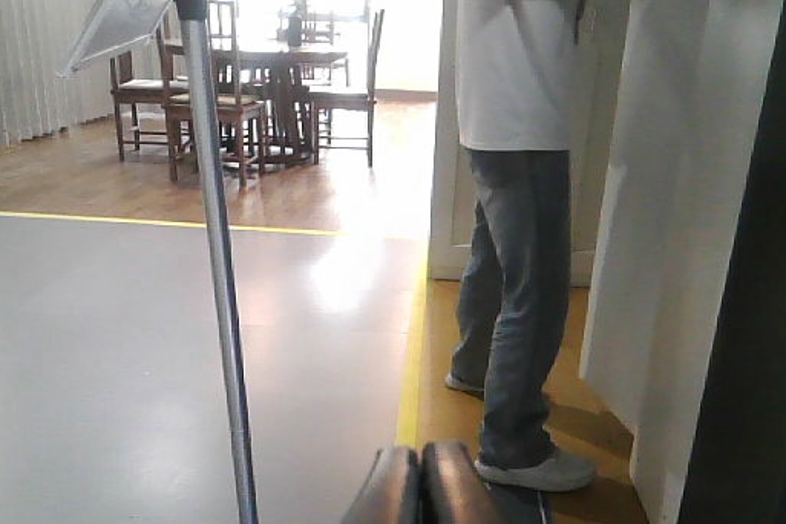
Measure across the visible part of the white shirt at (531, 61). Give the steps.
Real span ≈ 22.5 cm
Endpoints: (457, 61), (573, 61)
Span in pixels = 573 − 457 = 116 px
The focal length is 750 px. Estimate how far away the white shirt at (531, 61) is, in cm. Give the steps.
Distance = focal length × real span ÷ span in pixels = 750 × 22.5 ÷ 116 = 145.5 cm
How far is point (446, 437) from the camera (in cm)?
193.1
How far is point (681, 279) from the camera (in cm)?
150.2
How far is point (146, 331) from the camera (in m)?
2.48
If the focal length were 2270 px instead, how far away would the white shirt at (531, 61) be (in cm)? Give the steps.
Distance = focal length × real span ÷ span in pixels = 2270 × 22.5 ÷ 116 = 440.3 cm
